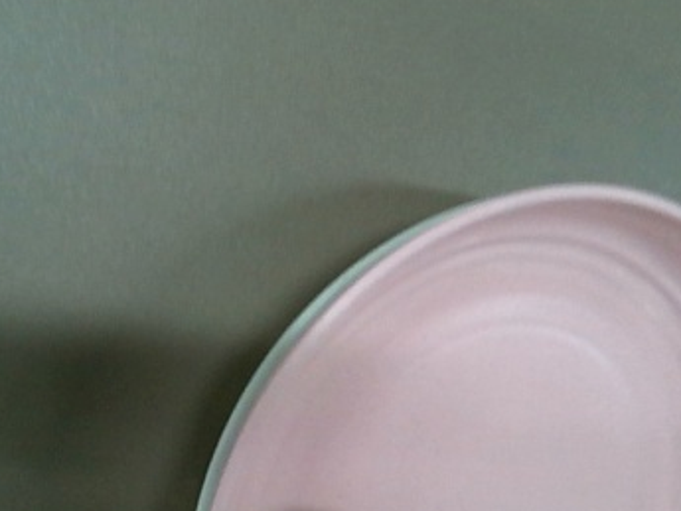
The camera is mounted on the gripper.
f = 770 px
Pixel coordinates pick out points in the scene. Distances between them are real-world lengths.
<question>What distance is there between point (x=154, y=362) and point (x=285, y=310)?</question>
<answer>3.7 cm or so.</answer>
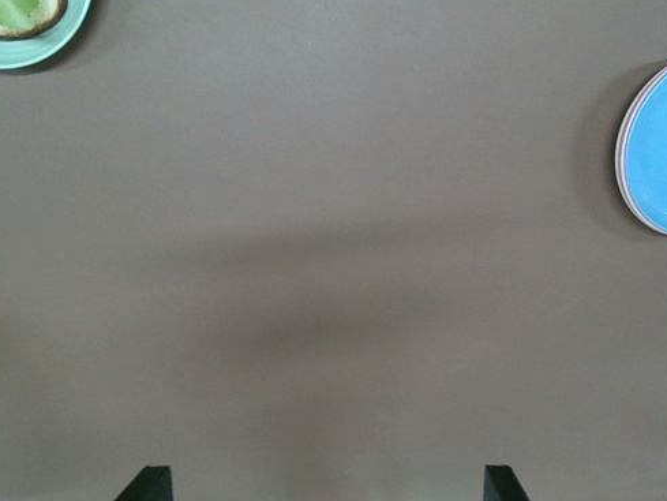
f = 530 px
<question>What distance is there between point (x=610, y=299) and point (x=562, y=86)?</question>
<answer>25.7 cm or so.</answer>
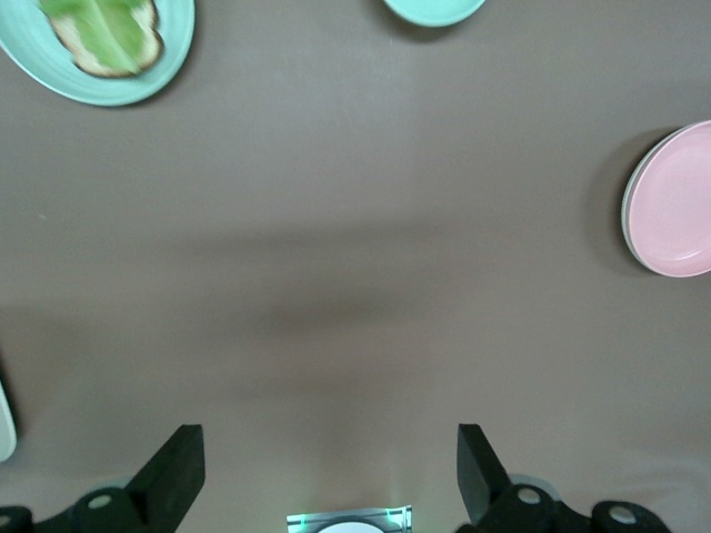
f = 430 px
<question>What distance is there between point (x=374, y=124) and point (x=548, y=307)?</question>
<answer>33.9 cm or so.</answer>
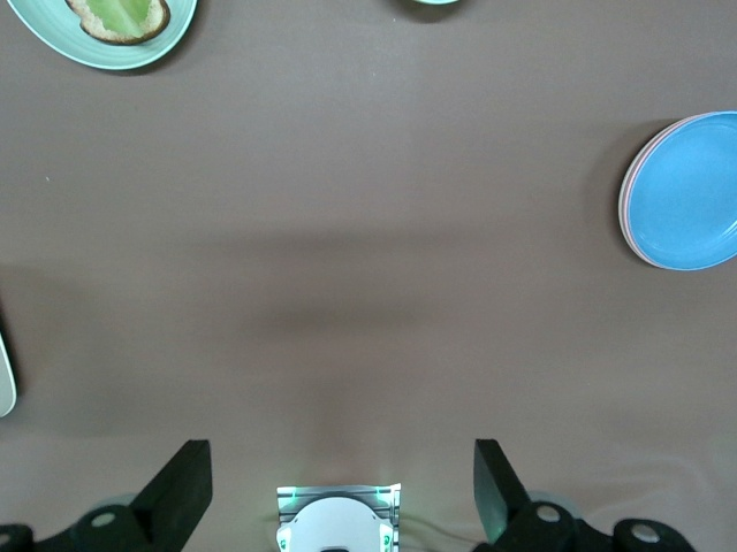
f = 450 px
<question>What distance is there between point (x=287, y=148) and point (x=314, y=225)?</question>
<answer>9.9 cm or so.</answer>
